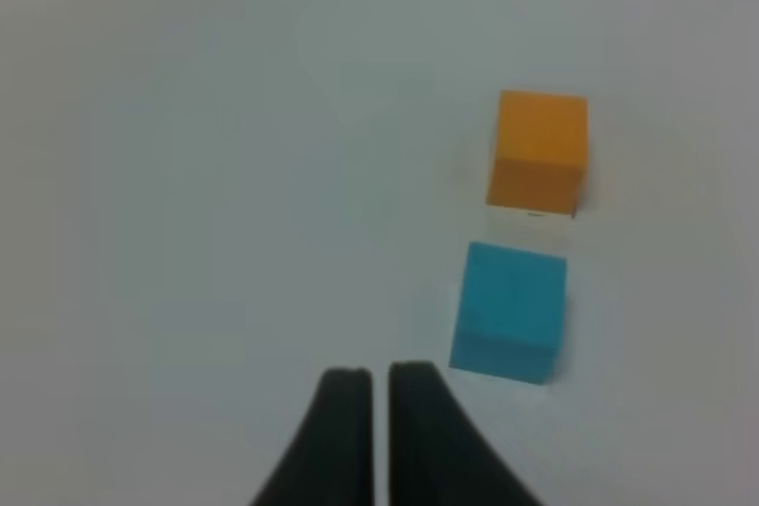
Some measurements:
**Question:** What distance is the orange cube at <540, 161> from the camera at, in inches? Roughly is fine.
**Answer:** 15 in or so.

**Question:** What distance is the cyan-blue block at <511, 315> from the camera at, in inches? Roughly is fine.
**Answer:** 14 in or so.

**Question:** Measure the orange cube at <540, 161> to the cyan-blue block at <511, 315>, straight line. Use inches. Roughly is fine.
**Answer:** About 3 in, straight-line.

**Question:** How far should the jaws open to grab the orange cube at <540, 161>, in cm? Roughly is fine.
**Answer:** 4 cm wide.

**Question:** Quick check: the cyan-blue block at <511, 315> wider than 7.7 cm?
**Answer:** No.

